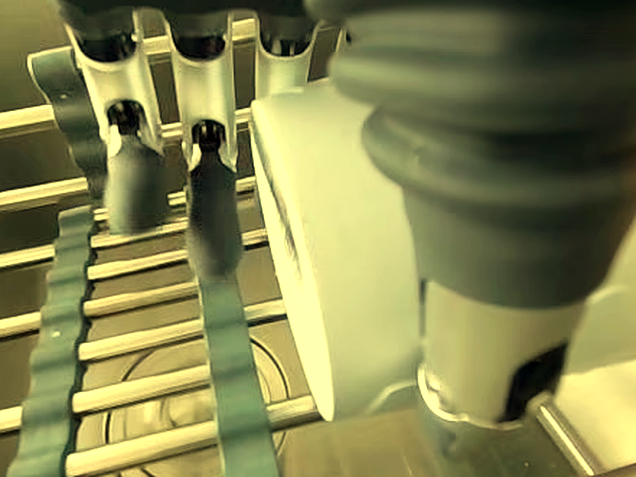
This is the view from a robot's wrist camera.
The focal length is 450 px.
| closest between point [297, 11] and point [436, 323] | point [436, 323] |
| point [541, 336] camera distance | 6.5 centimetres |
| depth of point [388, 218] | 8.6 centimetres |
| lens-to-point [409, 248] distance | 8.5 centimetres |
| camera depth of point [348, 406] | 9.5 centimetres |
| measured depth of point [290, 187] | 8.8 centimetres |
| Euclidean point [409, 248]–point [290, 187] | 2.5 centimetres |
